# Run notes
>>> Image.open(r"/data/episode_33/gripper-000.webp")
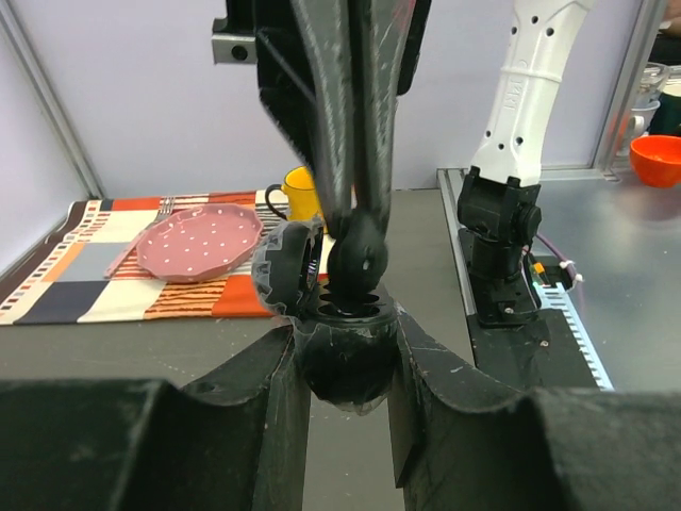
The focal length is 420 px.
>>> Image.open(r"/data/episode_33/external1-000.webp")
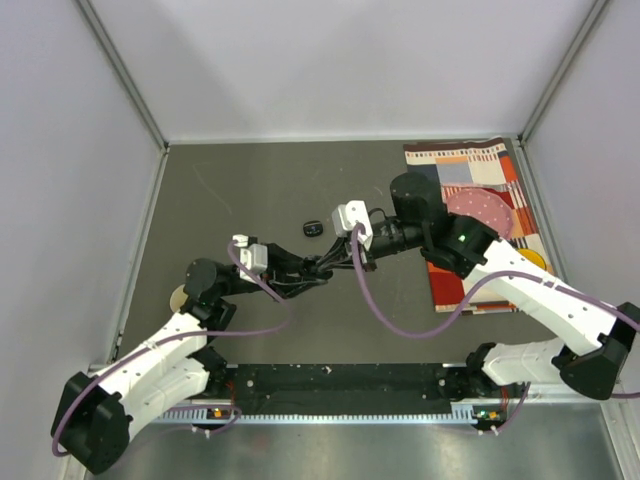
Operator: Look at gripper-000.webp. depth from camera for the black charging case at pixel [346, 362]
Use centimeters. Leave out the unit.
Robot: 9.1
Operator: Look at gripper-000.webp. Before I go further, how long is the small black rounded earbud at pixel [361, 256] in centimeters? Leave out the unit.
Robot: 2.1
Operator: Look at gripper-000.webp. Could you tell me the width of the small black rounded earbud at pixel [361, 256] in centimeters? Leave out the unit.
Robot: 1.4
